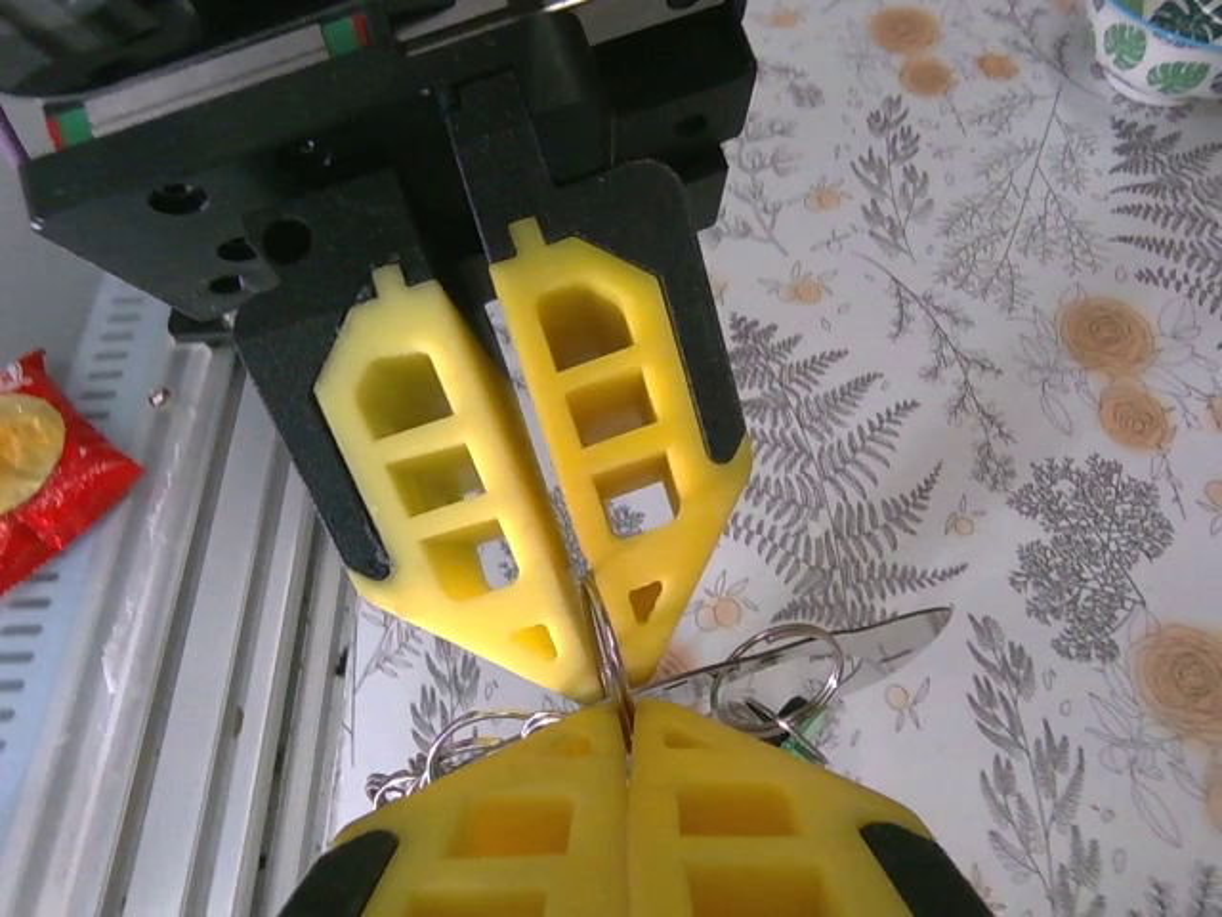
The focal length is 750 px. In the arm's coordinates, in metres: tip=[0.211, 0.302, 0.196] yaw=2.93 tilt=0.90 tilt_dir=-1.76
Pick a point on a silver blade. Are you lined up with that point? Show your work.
Silver blade: pixel (898, 644)
Going straight down, the gripper lands at: (644, 798)
Error right in the picture ~ 0.096 m
Error up in the picture ~ 0.050 m
Picture right, in the arm's axes = (cos(yaw), sin(yaw)) = (cos(2.93), sin(2.93)) = (-0.978, 0.210)
Picture up, in the arm's axes = (-sin(yaw), cos(yaw)) = (-0.210, -0.978)
Move = error right * picture right + error up * picture up = 0.096 * (-0.978, 0.210) + 0.050 * (-0.210, -0.978) = (-0.104, -0.029) m
New position = tip + move = (0.211, 0.302) + (-0.104, -0.029) = (0.107, 0.273) m
Distance to move = sqrt((-0.104)**2 + (-0.029)**2) = 0.108 m
Lined up (within 0.02 m)? 0.108 >= 0.02, so no
